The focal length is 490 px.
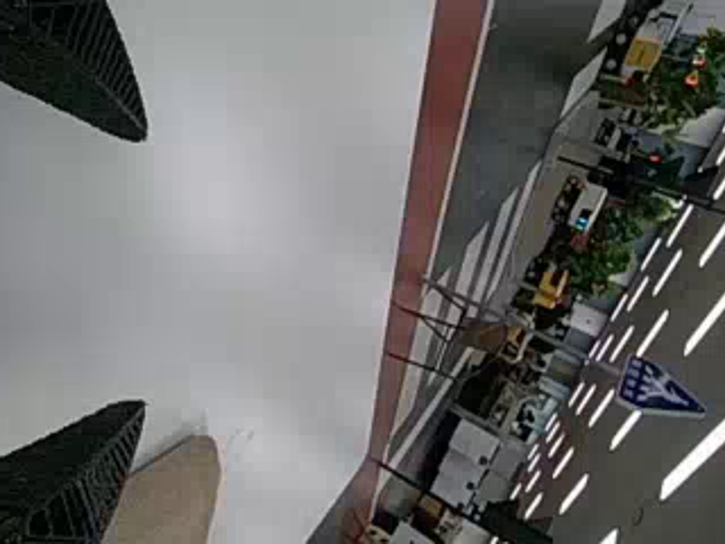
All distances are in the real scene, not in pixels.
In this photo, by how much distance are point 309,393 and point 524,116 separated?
4.379m

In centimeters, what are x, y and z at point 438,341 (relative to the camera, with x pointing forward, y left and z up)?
(513.3, -78.2, -71.8)

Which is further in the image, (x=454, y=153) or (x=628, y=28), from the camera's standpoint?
(x=628, y=28)

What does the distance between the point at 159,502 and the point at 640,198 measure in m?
9.699

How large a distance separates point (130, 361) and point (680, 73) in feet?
29.157

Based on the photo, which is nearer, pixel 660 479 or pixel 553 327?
pixel 660 479

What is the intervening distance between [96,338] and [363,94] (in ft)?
0.922

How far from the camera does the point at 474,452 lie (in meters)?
7.649

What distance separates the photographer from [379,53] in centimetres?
41.1

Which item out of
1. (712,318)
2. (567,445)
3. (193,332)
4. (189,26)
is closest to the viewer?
(189,26)

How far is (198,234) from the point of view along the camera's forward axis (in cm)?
31.5

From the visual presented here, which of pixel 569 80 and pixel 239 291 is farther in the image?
pixel 569 80

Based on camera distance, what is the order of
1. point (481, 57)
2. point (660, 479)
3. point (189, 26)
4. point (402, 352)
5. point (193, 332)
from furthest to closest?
point (660, 479), point (402, 352), point (481, 57), point (193, 332), point (189, 26)

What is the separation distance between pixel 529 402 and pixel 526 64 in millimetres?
6743

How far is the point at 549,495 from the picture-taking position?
8233 millimetres

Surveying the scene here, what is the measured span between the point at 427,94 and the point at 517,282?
5930mm

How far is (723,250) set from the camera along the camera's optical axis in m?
6.489

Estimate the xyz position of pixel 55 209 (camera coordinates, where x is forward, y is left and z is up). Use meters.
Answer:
(0.224, 0.144, 0.029)

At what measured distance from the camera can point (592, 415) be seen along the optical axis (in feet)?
27.022

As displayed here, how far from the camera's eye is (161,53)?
0.237 metres

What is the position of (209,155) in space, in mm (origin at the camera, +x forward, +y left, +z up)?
(294, 93, 71)

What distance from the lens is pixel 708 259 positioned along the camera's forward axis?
684.5cm

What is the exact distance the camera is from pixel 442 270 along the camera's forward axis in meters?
4.179
